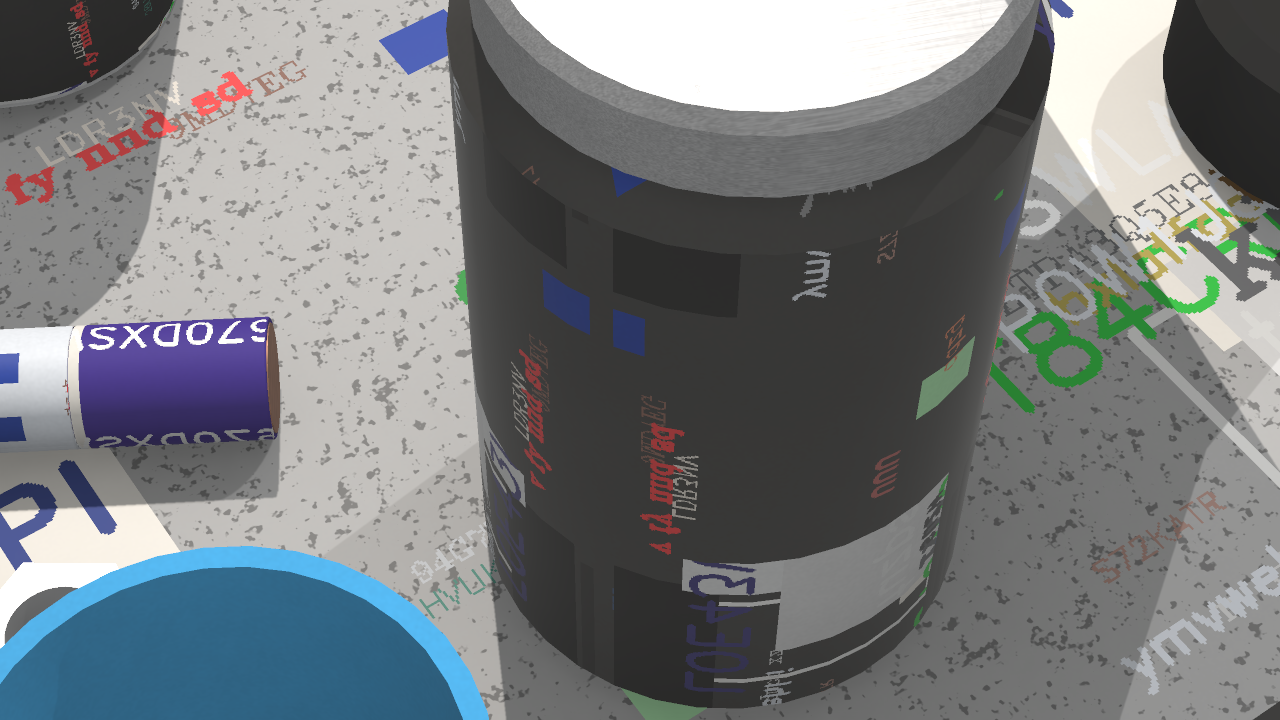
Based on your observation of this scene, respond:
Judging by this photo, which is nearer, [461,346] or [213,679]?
[213,679]

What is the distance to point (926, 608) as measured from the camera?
0.40 meters

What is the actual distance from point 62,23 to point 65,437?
0.281 ft

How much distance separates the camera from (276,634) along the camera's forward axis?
1.032ft

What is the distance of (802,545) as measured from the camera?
356 mm

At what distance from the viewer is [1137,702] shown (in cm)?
40.1

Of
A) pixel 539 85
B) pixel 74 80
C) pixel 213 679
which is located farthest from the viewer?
pixel 74 80

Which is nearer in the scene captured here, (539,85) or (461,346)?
(539,85)

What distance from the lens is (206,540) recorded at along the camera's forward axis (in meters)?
0.42

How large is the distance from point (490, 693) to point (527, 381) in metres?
0.08

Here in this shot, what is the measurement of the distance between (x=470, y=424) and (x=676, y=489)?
95 mm

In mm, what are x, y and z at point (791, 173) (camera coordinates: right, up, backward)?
(18, 22, -294)

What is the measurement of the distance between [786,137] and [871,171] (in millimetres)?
14

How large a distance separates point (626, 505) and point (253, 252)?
130 mm

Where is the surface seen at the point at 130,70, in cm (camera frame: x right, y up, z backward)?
(-9.8, 5.6, -48.1)

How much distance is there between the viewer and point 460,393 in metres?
0.44

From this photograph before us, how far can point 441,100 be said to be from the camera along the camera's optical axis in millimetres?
477

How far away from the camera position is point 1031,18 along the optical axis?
30.4 centimetres

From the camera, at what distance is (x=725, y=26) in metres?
0.30

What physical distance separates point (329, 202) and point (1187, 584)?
0.556 ft

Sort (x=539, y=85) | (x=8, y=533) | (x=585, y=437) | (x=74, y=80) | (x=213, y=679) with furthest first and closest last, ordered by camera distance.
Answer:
(x=74, y=80) → (x=8, y=533) → (x=585, y=437) → (x=213, y=679) → (x=539, y=85)

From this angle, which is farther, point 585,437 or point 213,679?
point 585,437

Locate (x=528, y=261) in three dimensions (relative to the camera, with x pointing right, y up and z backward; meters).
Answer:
(-0.014, 0.013, -0.322)
